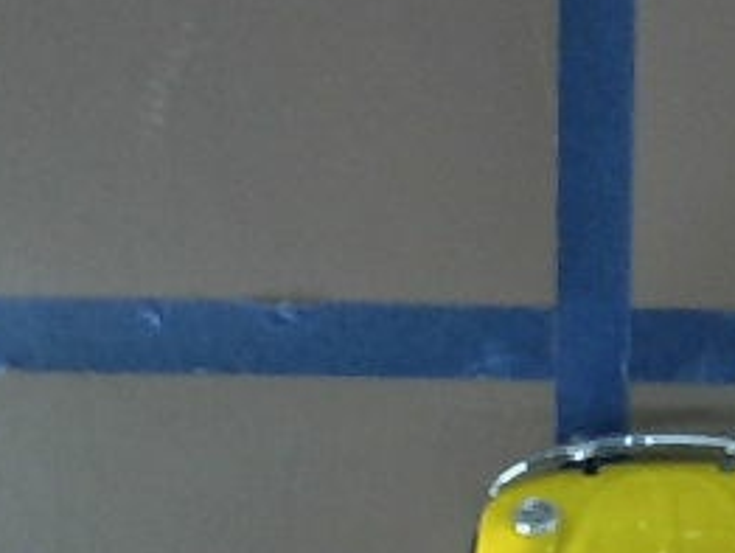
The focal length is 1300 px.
From where the picture was taken, the spot at pixel column 332, row 377 is about 17.5 centimetres away.
From the lens, the spot at pixel column 144, row 287 is about 17.8 centimetres away.
The direct distance between the spot at pixel column 475, row 310 and the spot at pixel column 251, row 237 works out to 3.1 centimetres.
The distance from the camera to the spot at pixel column 475, row 310 is 17.3 centimetres.
